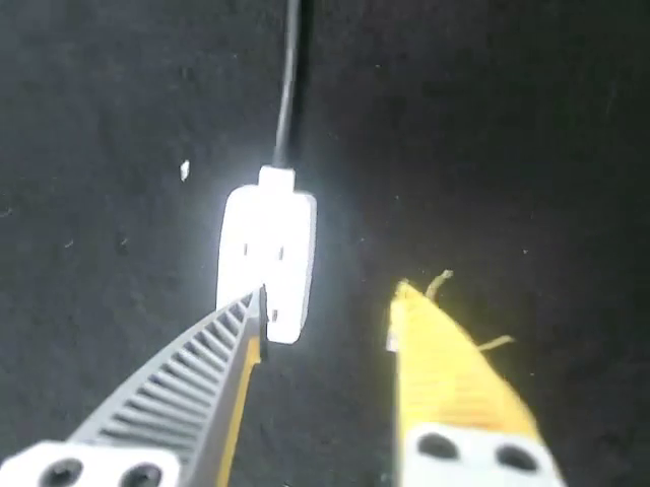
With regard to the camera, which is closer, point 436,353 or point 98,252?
point 436,353

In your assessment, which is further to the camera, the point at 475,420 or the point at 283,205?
the point at 283,205

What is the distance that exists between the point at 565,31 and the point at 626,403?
12.4 centimetres

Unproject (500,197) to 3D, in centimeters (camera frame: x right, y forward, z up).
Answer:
(5.9, 14.6, 1.3)

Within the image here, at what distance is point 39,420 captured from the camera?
0.196m

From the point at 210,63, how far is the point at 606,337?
0.157 m

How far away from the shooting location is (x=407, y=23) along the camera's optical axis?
138 millimetres

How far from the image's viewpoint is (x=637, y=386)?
0.156m

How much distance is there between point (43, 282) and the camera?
17.7 cm

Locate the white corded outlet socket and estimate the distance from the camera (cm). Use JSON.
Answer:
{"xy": [266, 259], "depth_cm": 15.3}

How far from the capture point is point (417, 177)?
0.486ft

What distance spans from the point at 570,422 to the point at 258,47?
0.166 meters

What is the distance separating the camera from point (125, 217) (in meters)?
0.166

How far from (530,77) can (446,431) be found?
10.7 centimetres

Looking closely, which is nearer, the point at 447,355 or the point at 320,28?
the point at 447,355

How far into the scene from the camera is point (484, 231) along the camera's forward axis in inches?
5.89

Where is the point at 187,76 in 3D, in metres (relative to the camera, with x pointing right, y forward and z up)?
(-0.041, 0.151, 0.052)

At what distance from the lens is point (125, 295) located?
174mm
